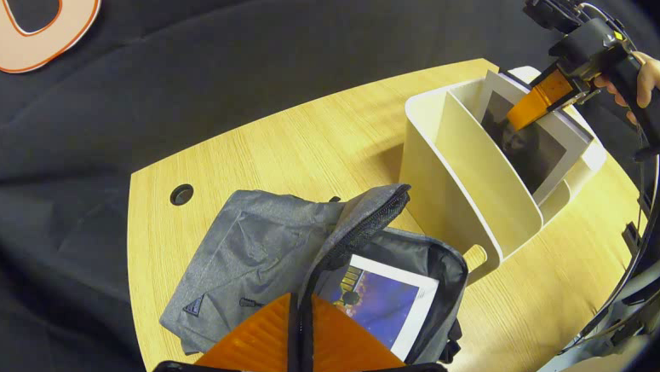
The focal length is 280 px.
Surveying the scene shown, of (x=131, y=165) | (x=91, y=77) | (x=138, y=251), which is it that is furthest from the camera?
(x=131, y=165)

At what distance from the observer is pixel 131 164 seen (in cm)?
49.8

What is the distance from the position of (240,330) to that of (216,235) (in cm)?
31.5

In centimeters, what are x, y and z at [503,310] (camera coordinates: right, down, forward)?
(27.9, 21.4, 31.8)

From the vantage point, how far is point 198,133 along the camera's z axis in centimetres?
53.8

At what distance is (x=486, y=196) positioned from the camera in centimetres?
36.9

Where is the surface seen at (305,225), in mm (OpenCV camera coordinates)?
(-35, 66, 393)

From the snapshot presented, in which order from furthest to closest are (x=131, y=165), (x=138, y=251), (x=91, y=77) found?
1. (x=131, y=165)
2. (x=138, y=251)
3. (x=91, y=77)

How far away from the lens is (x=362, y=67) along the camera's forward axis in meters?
0.597

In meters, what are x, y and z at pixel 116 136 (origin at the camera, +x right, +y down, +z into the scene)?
(-0.424, -0.118, 0.414)

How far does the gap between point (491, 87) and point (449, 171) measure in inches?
7.06

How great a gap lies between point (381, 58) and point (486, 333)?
2.202 feet

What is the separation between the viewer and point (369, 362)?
0.258ft

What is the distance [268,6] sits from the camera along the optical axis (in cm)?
35.7

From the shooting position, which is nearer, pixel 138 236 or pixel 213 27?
pixel 213 27

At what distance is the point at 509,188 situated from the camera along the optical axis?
0.314 metres

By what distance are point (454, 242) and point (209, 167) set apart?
0.485 meters

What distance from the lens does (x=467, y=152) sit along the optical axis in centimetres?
37.6

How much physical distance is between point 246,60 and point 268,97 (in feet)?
0.412

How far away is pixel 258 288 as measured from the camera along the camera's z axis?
325 millimetres

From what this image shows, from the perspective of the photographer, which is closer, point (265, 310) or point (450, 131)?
point (265, 310)

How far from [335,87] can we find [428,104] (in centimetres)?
32.7
